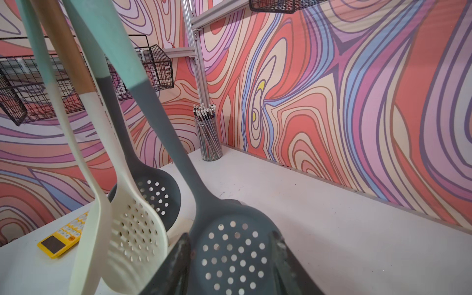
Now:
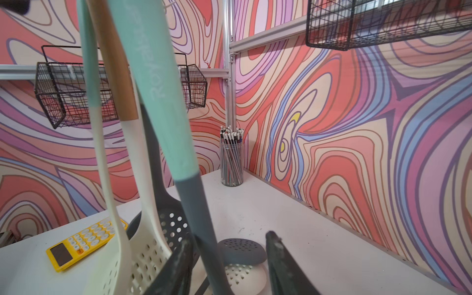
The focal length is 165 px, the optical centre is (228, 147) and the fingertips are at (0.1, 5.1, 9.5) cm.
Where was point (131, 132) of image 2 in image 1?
[91, 103]
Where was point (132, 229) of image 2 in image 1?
[112, 195]
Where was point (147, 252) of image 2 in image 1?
[129, 211]
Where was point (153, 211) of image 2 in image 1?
[126, 174]
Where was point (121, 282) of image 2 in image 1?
[104, 234]
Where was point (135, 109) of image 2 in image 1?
[92, 82]
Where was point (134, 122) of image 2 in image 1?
[92, 94]
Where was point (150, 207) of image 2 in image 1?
[123, 170]
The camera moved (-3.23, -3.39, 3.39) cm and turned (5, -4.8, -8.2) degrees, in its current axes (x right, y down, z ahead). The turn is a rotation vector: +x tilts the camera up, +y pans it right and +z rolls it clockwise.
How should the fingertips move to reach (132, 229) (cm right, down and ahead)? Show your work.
Same point in image 1: (112, 195)
Lens distortion: small
Corrected for the turn = (112, 195) rotated by (-5, 4.8, 8.2) degrees = (123, 192)
Shift in y = 192 - 229 = -37 px
Pixels from centre = 192 - 147 = 45 px
Depth = (focal length * move down - pixels from centre * move ahead) / shift = (165 * (-3.39) - 45 * 3.39) / (-37) = (-559.35 - 152.55) / (-37) = -711.9 / (-37) = 19.2 cm
Right of the camera: about -11.2 cm
Down from the camera: about 8.9 cm
Offset = (right, down, depth) - fingertips = (-11.2, 8.9, 19.2) - (0.1, 5.1, 9.5) = (-11.3, 3.8, 9.7) cm
Between the fingers? no
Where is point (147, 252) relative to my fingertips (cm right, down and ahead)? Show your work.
Same point in image 1: (129, 211)
Lens distortion: small
Corrected for the turn = (129, 211) rotated by (-5, 4.8, 8.2) degrees = (135, 211)
Shift in y = 211 - 252 = -41 px
Pixels from centre = 211 - 147 = 64 px
Depth = (focal length * move down - pixels from centre * move ahead) / shift = (165 * (-3.39) - 64 * 3.39) / (-41) = (-559.35 - 216.96) / (-41) = -776.31 / (-41) = 18.9 cm
Right of the camera: about -9.3 cm
Down from the camera: about 11.3 cm
Offset = (right, down, depth) - fingertips = (-9.3, 11.3, 18.9) - (0.1, 5.1, 9.5) = (-9.4, 6.2, 9.4) cm
Between the fingers? no
